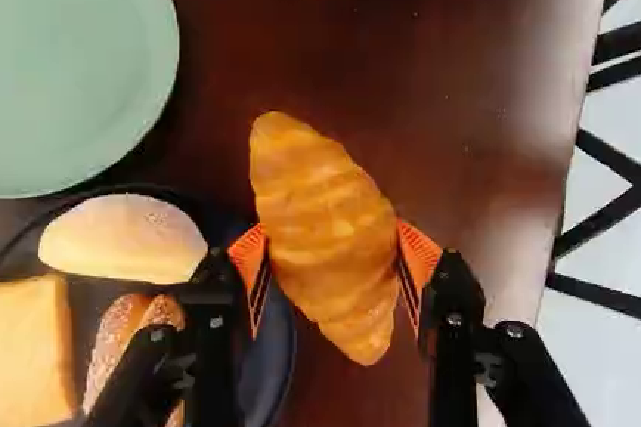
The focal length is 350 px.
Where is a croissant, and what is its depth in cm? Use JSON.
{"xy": [330, 226], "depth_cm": 15.8}
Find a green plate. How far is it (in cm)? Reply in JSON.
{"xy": [18, 34], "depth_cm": 30.9}
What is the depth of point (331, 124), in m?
0.334
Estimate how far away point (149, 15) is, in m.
0.310
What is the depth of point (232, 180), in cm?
31.9
